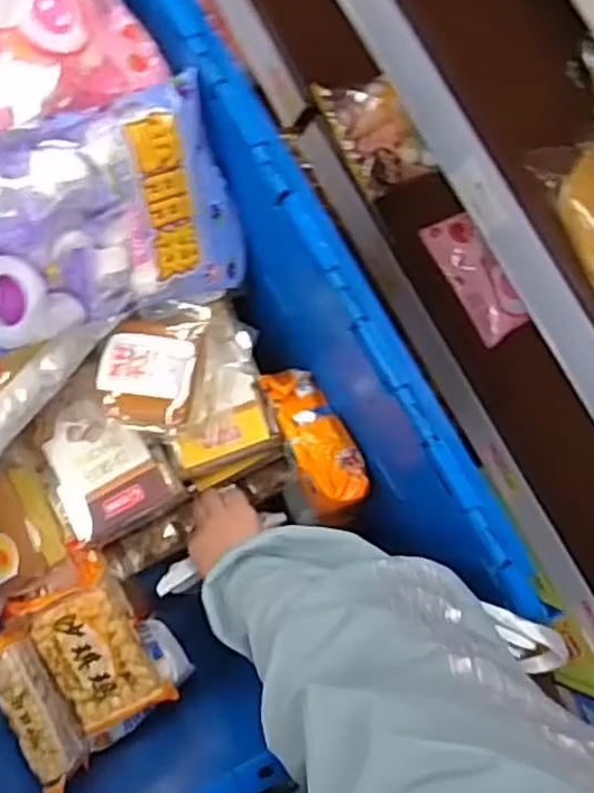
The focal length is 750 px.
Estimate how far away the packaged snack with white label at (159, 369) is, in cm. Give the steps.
Edges: (169, 308), (169, 433)
Real span ≈ 9.7 cm
Apparent span = 433 − 308 = 125 px
Depth = focal length × real span / apparent span = 750 × 9.7 / 125 = 58.2 cm
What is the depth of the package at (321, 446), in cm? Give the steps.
Edges: (298, 370), (338, 522)
Real span ≈ 12.5 cm
Apparent span = √((338 − 298)² + (522 − 370)²) = 157 px
Depth = focal length × real span / apparent span = 750 × 12.5 / 157 = 59.7 cm
